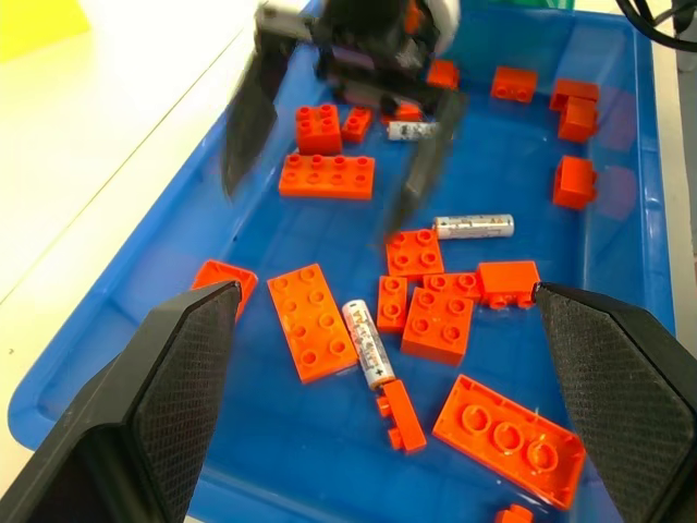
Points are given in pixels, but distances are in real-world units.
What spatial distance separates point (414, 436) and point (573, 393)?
0.367 feet

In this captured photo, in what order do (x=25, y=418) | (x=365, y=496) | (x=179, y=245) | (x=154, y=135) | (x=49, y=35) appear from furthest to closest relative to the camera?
(x=49, y=35)
(x=154, y=135)
(x=179, y=245)
(x=365, y=496)
(x=25, y=418)

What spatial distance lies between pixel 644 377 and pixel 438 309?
0.487 ft

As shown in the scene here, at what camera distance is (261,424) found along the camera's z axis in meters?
0.202

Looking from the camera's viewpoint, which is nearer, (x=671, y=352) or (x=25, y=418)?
(x=671, y=352)

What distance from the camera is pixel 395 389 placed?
0.646 ft

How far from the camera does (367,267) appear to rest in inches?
9.77

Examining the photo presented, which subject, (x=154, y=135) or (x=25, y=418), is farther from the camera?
(x=154, y=135)

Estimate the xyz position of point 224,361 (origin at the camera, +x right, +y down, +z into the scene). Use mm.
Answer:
(-26, 20, 89)

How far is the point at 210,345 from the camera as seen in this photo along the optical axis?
0.081 meters

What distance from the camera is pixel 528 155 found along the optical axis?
0.290m

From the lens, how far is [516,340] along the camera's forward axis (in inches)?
8.61

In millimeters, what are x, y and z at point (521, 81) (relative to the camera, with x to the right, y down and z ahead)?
(129, -137, 314)

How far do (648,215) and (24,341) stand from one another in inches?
13.00

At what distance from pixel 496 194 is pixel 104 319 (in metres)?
0.229

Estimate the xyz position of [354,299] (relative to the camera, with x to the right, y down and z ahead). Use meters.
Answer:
(0.004, 0.019, 0.237)

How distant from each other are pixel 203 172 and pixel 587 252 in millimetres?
214

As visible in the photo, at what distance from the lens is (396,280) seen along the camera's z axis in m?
0.227

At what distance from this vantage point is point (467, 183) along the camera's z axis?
0.914ft

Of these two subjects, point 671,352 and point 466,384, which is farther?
point 466,384

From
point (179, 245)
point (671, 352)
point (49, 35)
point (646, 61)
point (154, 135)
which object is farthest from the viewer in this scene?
point (49, 35)

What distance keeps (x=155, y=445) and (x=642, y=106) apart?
282 mm

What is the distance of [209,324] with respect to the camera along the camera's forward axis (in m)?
0.081
